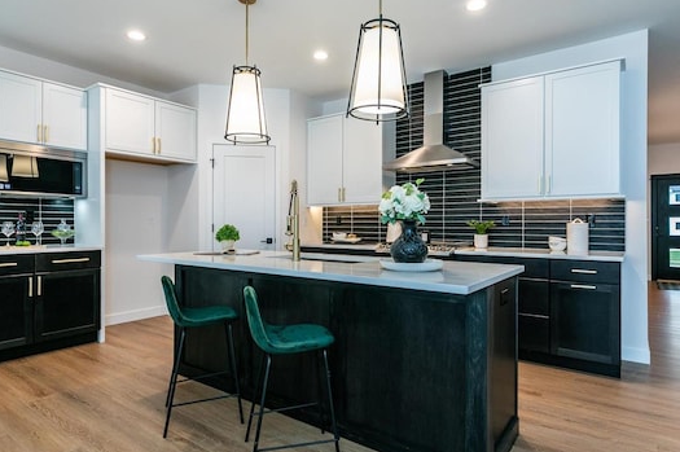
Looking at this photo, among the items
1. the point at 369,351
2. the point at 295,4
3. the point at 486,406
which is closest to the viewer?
the point at 486,406

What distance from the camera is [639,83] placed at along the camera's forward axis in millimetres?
3744

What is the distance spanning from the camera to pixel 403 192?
227 centimetres

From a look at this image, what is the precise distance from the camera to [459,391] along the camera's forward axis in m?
1.98

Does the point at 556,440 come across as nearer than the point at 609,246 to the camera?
Yes

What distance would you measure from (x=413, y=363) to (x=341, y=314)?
0.48 m

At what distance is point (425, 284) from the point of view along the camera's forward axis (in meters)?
1.83

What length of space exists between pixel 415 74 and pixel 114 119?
3.20 metres

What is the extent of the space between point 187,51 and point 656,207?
9201 mm

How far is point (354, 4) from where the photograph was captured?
3.39m

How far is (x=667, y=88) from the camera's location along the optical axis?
5.34m

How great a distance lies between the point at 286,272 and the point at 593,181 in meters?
2.86

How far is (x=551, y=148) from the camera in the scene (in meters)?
3.91

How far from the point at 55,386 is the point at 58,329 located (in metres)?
1.06

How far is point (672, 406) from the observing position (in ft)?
9.18

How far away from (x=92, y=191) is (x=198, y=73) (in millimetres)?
1694

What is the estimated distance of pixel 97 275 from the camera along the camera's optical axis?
440 centimetres

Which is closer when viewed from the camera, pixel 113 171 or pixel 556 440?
pixel 556 440

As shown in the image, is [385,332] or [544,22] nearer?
[385,332]

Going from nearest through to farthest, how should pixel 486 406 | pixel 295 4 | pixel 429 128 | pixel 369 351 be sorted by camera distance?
pixel 486 406 → pixel 369 351 → pixel 295 4 → pixel 429 128

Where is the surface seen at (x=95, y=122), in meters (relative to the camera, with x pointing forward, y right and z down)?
(4.48, -2.45, -1.03)

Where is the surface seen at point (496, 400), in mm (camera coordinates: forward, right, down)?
(2080, 760, 847)

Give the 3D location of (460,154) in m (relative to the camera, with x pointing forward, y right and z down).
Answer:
(4.35, 1.20, -0.70)
